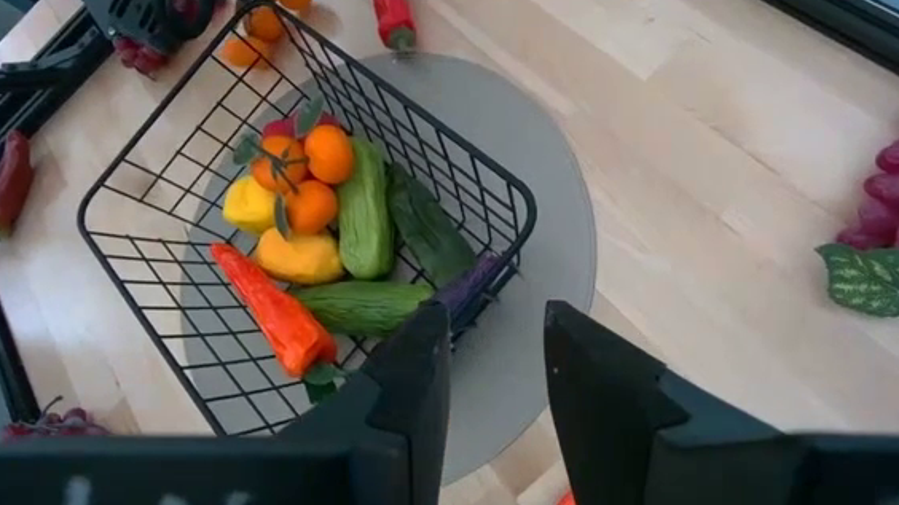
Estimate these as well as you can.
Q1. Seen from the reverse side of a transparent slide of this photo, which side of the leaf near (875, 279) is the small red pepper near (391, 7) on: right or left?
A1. right

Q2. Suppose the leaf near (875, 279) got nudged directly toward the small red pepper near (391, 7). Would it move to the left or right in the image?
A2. left

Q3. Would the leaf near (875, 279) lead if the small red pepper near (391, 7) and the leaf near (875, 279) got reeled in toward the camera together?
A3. yes

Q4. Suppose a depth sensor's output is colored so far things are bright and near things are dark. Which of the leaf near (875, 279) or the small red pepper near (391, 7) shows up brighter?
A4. the small red pepper

